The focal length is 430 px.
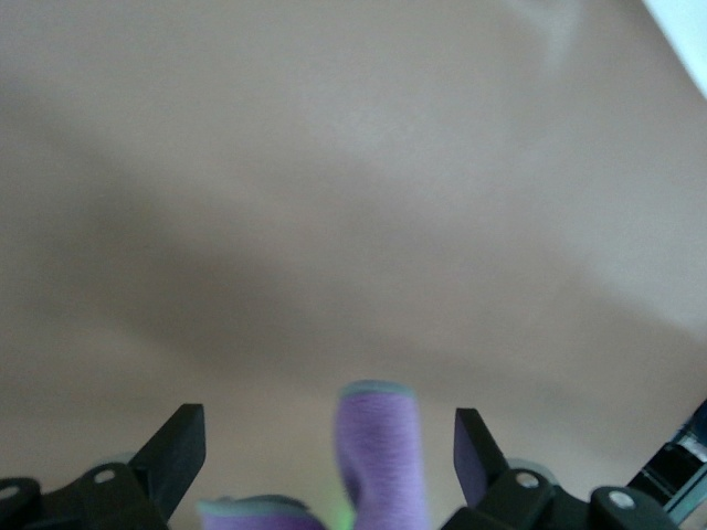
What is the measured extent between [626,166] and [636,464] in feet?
2.95

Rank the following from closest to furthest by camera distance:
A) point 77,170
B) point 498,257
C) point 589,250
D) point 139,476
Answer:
point 139,476 < point 77,170 < point 498,257 < point 589,250

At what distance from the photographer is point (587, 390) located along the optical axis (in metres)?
0.86

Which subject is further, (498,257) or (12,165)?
(498,257)

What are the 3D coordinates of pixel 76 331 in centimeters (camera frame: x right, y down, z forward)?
(-28.9, 6.4, 43.7)

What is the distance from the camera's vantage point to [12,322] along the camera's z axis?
1.349 feet

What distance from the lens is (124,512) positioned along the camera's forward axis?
8.7 centimetres

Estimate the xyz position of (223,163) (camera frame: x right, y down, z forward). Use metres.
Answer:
(-0.131, -0.104, 0.419)

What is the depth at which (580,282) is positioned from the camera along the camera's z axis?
0.70 meters

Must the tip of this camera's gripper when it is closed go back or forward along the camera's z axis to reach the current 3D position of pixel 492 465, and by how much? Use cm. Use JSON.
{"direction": "back", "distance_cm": 5.0}

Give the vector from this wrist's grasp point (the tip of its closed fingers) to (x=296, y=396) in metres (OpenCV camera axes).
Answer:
(-0.072, 0.111, 0.419)

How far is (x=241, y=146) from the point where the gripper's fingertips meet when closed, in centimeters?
32.9

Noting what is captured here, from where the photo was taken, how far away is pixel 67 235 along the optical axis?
39.6 cm

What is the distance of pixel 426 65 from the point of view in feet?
1.48

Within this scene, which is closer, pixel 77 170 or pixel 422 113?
pixel 77 170

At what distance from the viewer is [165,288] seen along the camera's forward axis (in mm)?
452

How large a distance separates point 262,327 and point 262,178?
0.18 meters

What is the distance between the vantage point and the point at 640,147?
2.031ft

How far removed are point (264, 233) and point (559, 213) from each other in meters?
0.42

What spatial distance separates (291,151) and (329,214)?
0.08m

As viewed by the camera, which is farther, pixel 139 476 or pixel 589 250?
pixel 589 250

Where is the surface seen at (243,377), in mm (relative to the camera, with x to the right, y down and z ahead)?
(-143, 135, 538)

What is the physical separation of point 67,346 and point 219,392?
17.5cm

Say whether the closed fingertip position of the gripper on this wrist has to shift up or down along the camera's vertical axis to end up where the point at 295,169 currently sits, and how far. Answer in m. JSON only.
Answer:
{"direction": "up", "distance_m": 0.167}

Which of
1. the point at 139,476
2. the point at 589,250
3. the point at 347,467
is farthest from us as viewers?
the point at 589,250

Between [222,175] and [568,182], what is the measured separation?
18.28 inches

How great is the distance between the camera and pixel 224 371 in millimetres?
524
